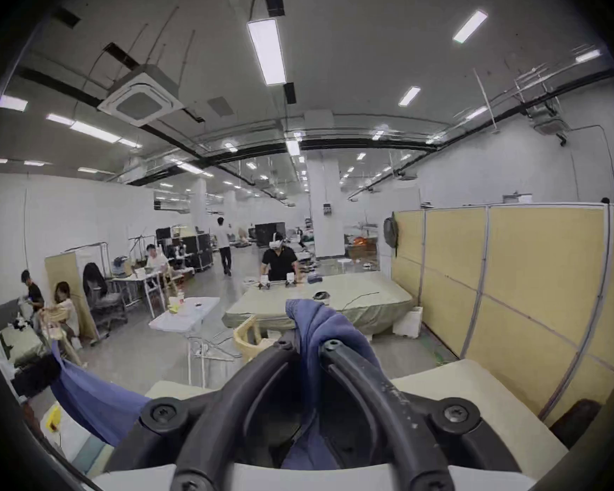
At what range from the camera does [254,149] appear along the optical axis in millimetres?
5729

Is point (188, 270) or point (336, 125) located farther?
point (336, 125)

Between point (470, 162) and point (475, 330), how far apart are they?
682.4cm

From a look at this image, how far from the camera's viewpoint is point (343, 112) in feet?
20.236

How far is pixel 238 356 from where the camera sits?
1913mm

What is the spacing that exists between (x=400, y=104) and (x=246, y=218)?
7.511m

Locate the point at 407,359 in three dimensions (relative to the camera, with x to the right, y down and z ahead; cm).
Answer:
(96.4, 111.0, 157.8)

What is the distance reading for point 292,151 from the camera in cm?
532.5

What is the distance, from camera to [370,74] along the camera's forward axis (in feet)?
12.679

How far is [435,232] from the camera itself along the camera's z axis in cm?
184.4

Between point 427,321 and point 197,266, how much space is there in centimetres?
656.8

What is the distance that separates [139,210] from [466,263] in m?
7.540

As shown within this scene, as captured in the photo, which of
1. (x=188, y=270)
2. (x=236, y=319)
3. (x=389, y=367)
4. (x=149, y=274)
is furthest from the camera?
(x=188, y=270)

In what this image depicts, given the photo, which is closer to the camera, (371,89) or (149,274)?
(149,274)

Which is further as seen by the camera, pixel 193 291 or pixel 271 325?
pixel 193 291

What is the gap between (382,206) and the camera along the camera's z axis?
3.437 meters

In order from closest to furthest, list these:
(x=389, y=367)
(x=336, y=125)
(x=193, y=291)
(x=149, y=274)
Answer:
(x=389, y=367)
(x=149, y=274)
(x=193, y=291)
(x=336, y=125)

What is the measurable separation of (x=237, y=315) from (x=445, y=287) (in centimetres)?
214.5

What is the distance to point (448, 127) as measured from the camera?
597.3 centimetres

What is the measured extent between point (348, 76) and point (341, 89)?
0.645m

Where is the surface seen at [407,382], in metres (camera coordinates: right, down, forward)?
(0.539, 0.747, 0.827)

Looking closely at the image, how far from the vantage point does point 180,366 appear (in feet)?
5.478

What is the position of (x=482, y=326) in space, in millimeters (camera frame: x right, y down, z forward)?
(1369, 645, 1077)
